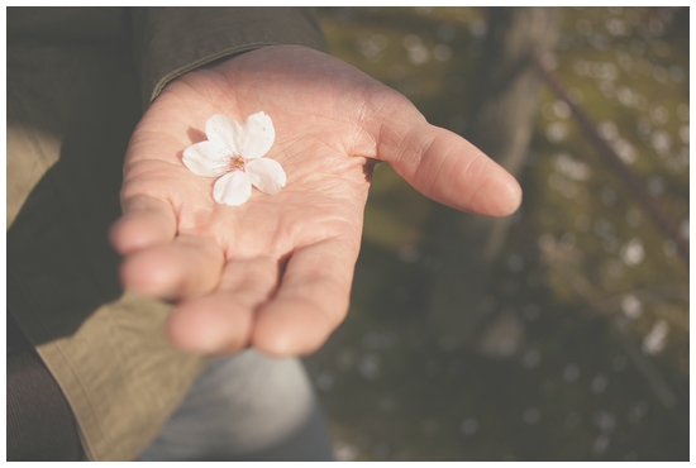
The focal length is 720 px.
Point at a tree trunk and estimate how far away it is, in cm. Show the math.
Location: (505, 147)
Opposite edges: (457, 344), (523, 8)
Size in the image = √((523 − 457)² + (344 − 8)²) = 342 px
True size ≈ 90.0 cm
Depth = focal length × true size / size in the image = 720 × 90.0 / 342 = 189.5 cm
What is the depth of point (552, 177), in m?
2.419
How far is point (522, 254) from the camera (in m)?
2.326
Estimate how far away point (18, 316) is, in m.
1.071
